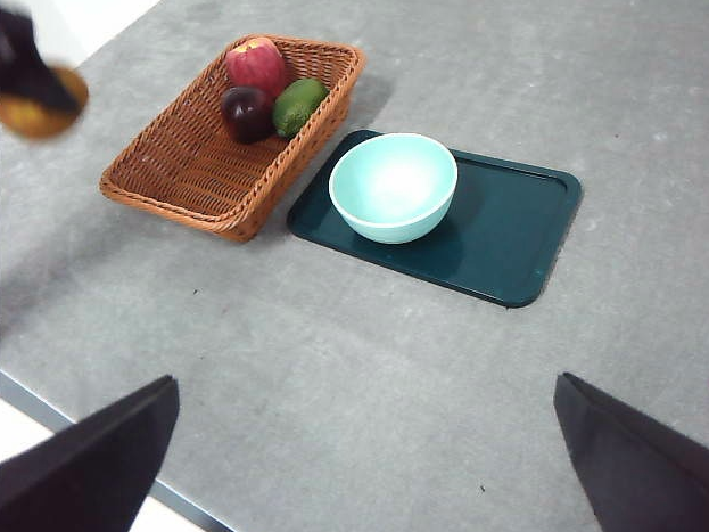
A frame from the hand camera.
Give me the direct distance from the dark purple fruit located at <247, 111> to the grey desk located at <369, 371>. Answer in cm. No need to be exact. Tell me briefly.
Estimated: 32 centimetres.
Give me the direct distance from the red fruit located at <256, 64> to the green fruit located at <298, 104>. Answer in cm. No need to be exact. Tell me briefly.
Estimated: 8 centimetres.
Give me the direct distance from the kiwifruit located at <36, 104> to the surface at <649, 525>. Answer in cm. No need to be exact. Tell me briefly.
Estimated: 45 centimetres.
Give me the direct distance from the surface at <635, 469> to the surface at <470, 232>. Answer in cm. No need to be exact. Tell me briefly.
Estimated: 41 centimetres.
